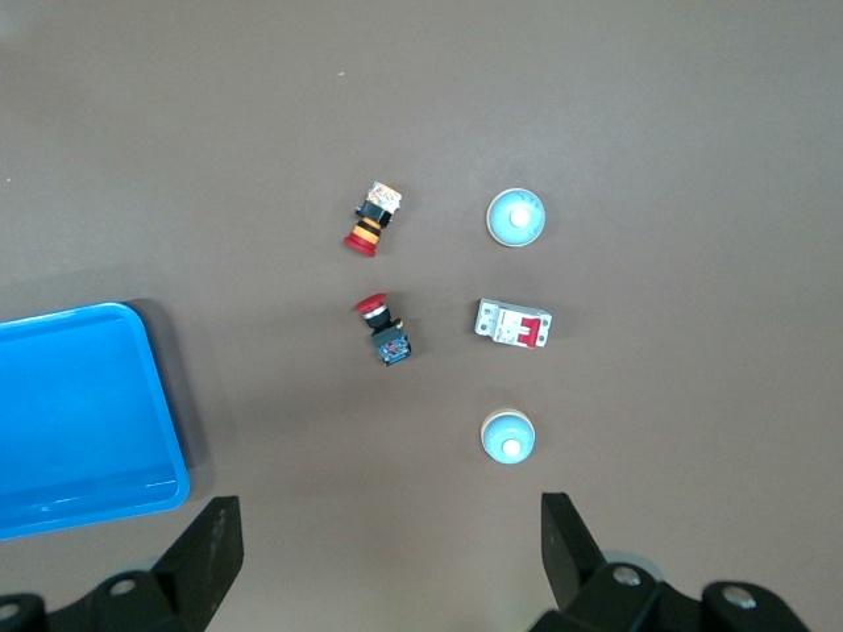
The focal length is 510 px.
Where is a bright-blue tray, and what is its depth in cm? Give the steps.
Pixel: (88, 444)
Endpoints: (60, 312), (97, 522)
Apparent size = √((97 - 60)² + (522 - 312)²) = 213 px
Physical size ≈ 26.4 cm
Distance = focal length × physical size / apparent size = 510 × 26.4 / 213 = 63.2 cm
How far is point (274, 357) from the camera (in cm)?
61.2
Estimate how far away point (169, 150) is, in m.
0.57
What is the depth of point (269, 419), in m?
0.63
